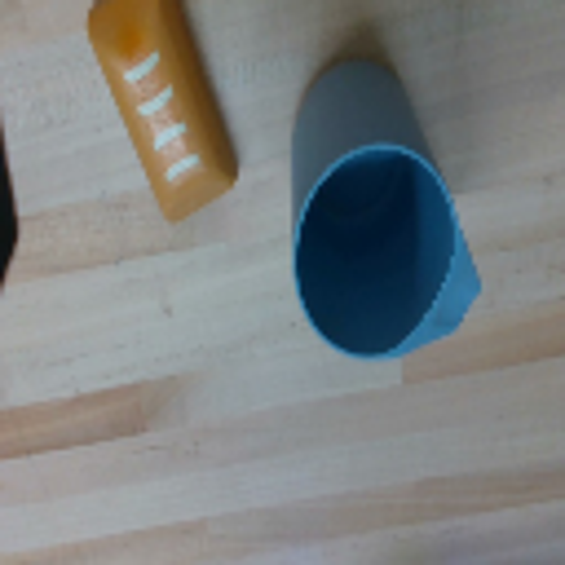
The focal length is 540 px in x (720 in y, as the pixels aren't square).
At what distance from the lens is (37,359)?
1.277 ft

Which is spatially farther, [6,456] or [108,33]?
[6,456]

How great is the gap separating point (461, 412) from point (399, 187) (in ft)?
0.477

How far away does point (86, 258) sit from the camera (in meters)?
0.361

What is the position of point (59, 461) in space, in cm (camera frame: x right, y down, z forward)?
(-17.1, 10.4, 42.2)

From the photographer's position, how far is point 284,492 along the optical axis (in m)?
0.433

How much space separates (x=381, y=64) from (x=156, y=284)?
0.179m

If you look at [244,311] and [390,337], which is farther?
[244,311]

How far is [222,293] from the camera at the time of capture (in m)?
0.371

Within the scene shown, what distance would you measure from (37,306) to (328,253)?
20.4 centimetres

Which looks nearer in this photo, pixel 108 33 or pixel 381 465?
pixel 108 33

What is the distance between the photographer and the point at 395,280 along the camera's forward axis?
294 mm

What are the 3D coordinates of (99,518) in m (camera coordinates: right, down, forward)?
(-0.148, 0.143, 0.442)

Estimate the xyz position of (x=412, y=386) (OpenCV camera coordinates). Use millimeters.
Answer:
(94, 57, 398)

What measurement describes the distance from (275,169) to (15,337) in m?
0.204

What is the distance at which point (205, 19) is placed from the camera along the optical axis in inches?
12.23

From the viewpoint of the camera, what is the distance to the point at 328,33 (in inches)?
12.35

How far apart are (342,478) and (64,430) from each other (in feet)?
0.700

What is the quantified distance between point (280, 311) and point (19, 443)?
0.705ft

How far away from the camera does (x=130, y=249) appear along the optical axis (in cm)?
35.9

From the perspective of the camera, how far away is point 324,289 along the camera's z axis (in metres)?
0.285
